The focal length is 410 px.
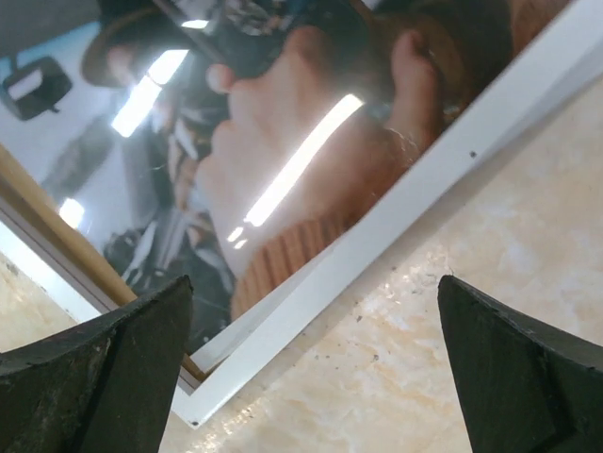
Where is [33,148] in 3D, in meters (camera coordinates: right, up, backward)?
(-0.185, 0.054, -0.291)

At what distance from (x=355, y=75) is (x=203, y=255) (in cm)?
14.8

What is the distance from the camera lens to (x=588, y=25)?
189 mm

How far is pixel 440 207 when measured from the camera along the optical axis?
229 millimetres

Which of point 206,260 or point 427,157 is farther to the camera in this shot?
point 206,260

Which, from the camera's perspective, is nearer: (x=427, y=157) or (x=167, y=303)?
(x=167, y=303)

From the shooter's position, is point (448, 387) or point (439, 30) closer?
point (439, 30)

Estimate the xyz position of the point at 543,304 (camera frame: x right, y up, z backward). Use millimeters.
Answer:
(141, -45, -227)

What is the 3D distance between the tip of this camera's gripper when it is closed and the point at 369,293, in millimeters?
114

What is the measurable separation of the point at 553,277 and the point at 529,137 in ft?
0.266

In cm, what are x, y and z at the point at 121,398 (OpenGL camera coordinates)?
(-4.2, -4.0, -9.6)

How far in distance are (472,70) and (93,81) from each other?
0.742 feet

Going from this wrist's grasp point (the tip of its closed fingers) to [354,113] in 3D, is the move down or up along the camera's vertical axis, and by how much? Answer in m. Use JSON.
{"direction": "up", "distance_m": 0.084}

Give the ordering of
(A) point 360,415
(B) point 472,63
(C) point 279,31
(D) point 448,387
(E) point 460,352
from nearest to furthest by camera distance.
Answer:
(E) point 460,352, (B) point 472,63, (C) point 279,31, (D) point 448,387, (A) point 360,415

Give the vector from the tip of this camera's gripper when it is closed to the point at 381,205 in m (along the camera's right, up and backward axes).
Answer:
(0.037, 0.033, -0.064)

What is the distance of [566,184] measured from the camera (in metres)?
0.209

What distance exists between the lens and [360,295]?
25.6cm

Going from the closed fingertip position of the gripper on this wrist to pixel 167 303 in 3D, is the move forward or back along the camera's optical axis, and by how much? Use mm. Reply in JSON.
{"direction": "back", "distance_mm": 24}

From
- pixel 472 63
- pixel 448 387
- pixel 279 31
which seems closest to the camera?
pixel 472 63

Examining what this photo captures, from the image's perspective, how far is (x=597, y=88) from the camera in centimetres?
19.5

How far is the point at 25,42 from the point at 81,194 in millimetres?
100

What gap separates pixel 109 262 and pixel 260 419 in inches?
6.20

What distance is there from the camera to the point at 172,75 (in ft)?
0.812

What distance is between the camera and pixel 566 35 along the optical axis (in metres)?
0.191

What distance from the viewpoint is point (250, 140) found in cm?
24.5

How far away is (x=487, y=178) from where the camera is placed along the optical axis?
218 millimetres

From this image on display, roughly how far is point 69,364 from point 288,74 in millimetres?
191
